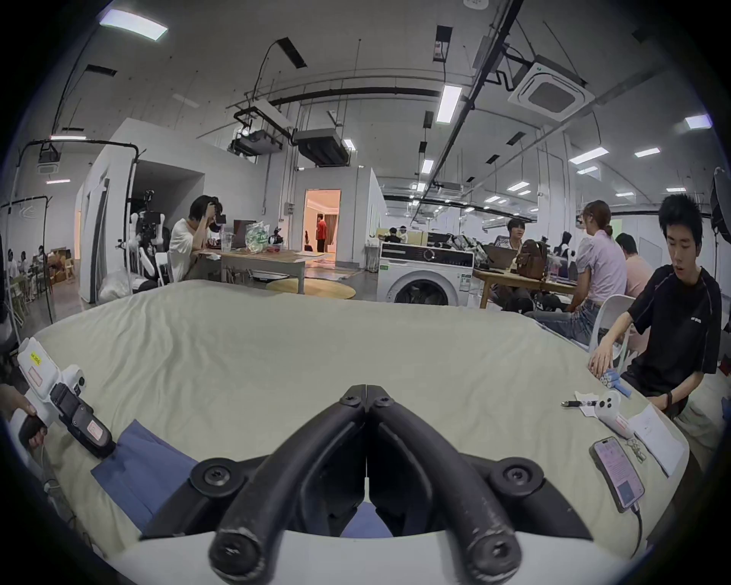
what depth is the surface at (296,182) at
Measure in m.
That's 5.86m.

Depth comparison between the surface at (515,245) and the surface at (208,133): which is farther?
The farther one is the surface at (208,133).

Tell me how far into the scene the surface at (209,331) sits, measured from the camera. Measure in m.
It's about 0.51m away.

How far is the surface at (418,176) from where the picture was taken (m)?
Its depth is about 6.99m.

What's the range from the camera to the surface at (236,391) (m)?
0.31m, roughly.

How far is it from the surface at (515,245) over to the surface at (236,391) (m)?
About 2.42m apart.

Tell me the distance from the viewpoint to the surface at (304,240). Measure in m.
6.30m.

Can you estimate how far the surface at (418,176) is from the surface at (304,240) (m)?
That's roughly 4.66m.

